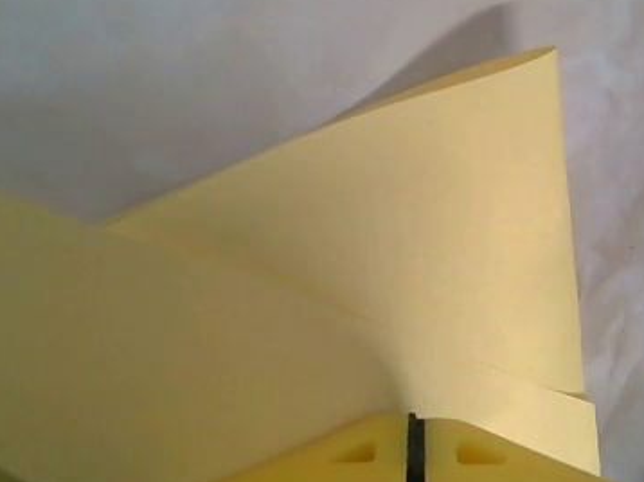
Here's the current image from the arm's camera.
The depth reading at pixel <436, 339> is 0.098 meters.
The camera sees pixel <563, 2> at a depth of 0.101 meters.
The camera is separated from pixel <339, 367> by 0.088 meters.
